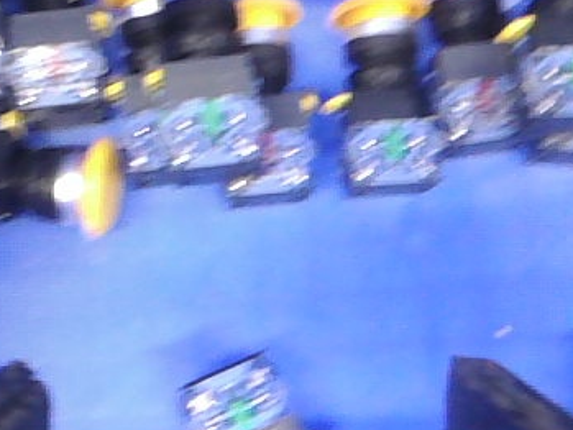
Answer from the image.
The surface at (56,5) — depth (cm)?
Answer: ~30.8 cm
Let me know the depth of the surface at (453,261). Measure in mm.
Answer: ~325 mm
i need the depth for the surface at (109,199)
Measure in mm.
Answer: ~298 mm
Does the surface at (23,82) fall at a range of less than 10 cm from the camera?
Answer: no
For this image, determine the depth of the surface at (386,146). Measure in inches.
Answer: ~12.0 in
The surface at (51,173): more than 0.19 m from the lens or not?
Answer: yes
